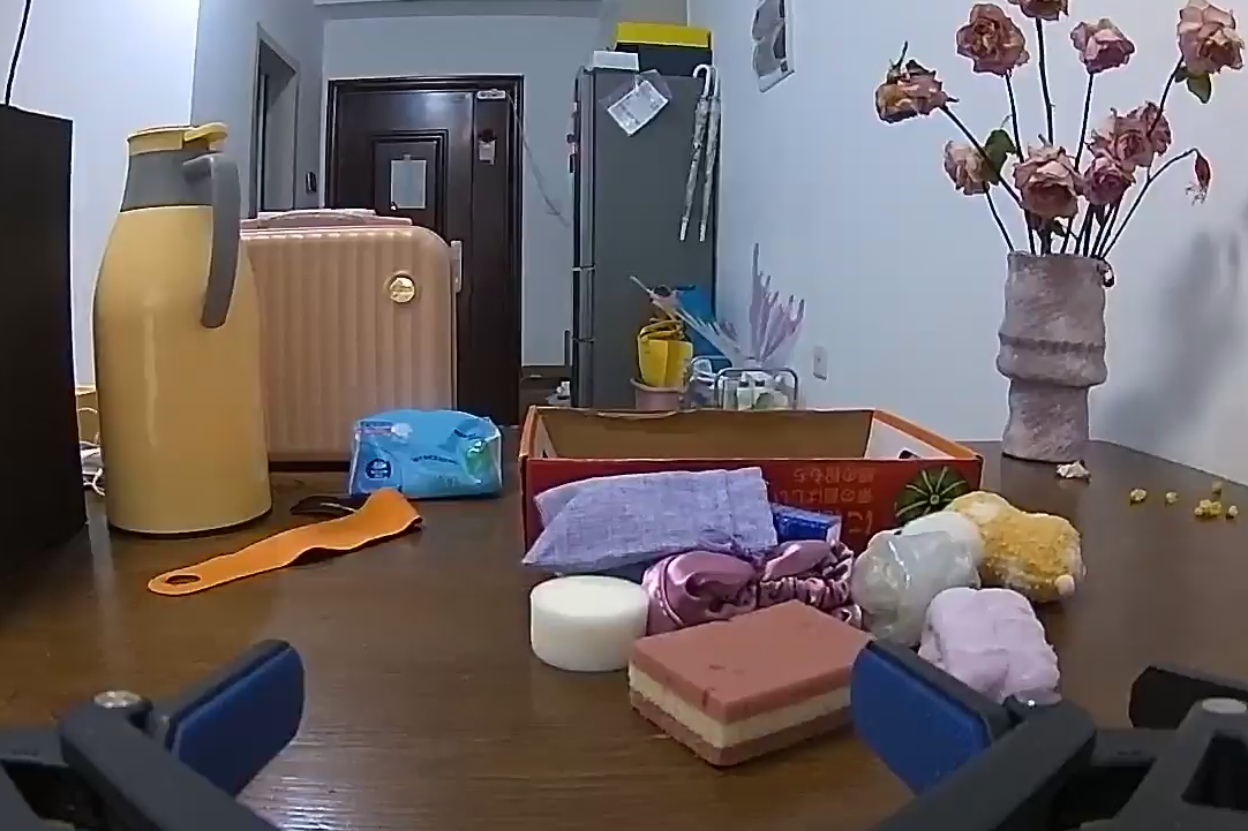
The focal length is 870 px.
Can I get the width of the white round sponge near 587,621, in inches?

2.2 inches, roughly.

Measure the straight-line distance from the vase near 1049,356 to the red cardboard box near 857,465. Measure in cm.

I'd say 46.5 centimeters.

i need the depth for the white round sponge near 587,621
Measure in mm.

It's about 408 millimeters away.

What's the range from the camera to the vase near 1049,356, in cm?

About 86.8 centimeters.

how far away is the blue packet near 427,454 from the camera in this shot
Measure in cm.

I'd estimate 72.9 centimeters.

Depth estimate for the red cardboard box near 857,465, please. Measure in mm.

It's 568 millimeters away.

